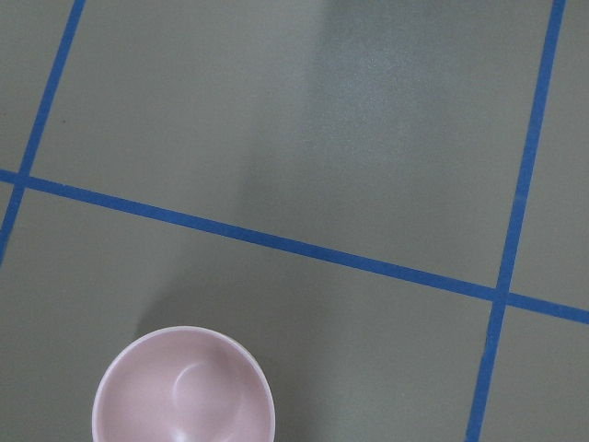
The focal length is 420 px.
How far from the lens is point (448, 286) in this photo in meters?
0.33

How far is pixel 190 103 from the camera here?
35.8cm

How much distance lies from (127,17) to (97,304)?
246 millimetres

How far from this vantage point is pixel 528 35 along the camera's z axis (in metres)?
0.35

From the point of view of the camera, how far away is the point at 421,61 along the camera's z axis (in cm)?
35.2

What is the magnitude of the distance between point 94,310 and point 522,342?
339 mm

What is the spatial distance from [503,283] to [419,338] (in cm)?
7.9

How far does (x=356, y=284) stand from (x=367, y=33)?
0.21m

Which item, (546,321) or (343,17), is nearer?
(546,321)

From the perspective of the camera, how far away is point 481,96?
34.7cm

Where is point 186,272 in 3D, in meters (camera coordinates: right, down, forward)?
(-0.088, 0.043, 0.345)

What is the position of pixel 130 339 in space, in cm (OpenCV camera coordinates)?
(-13.2, 9.7, 34.2)

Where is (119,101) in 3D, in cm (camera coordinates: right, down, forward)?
(-14.9, -10.0, 36.1)

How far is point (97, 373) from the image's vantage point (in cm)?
34.0

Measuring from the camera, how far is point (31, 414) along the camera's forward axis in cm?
33.8

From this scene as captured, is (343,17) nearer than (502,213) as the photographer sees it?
No

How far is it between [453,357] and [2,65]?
0.45 meters

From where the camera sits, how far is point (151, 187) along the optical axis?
353 millimetres

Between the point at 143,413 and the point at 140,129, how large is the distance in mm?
225

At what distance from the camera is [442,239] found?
33.7 centimetres
